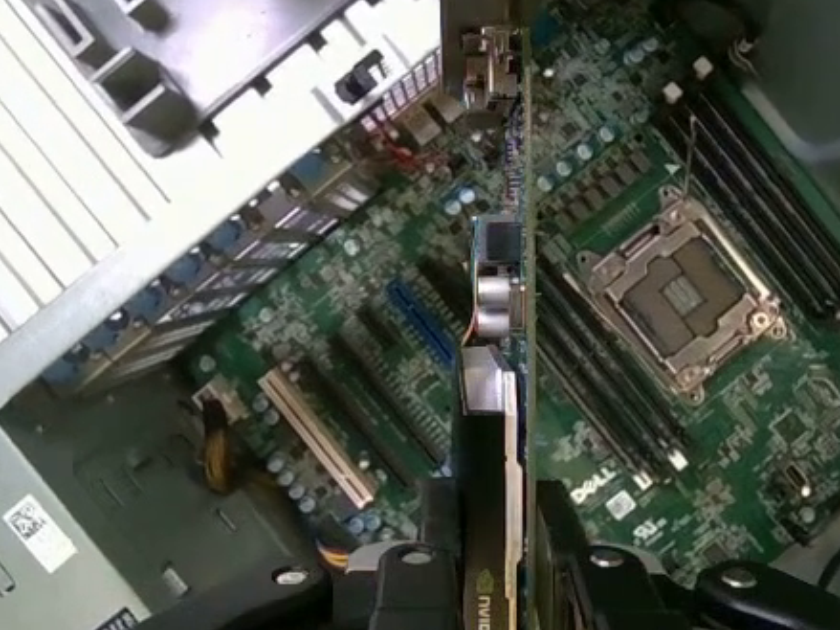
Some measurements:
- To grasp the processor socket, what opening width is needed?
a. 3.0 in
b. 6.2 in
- a.
